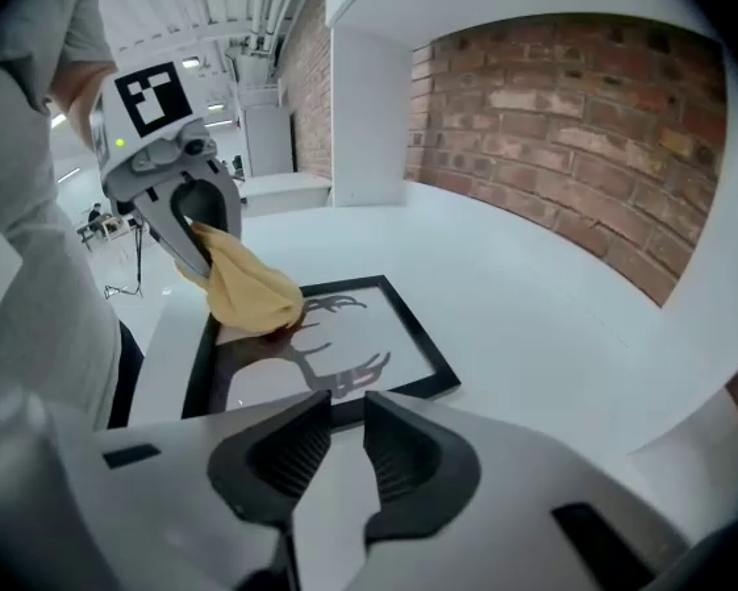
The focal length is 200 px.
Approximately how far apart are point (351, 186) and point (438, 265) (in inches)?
15.30

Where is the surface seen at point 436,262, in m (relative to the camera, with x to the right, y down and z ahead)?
(0.108, -0.052, 0.311)

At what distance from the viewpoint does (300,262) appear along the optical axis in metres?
0.281

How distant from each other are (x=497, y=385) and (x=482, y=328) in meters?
0.068

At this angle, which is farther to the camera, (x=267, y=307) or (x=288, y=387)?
(x=267, y=307)

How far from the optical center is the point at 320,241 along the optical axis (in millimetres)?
347

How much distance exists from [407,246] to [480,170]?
1.088ft

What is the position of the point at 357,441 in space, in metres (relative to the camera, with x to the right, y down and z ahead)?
(-0.006, 0.095, 0.113)

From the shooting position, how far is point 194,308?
7.34 inches

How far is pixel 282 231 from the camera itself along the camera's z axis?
0.384 metres

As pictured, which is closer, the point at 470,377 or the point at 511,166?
the point at 470,377

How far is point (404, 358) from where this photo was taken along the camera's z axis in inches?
6.51

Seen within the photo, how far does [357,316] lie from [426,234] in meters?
0.290

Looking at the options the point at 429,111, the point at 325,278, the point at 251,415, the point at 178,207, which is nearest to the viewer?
the point at 251,415

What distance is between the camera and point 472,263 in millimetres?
320

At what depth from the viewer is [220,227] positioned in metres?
0.163

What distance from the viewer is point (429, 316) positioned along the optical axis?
21.3 centimetres
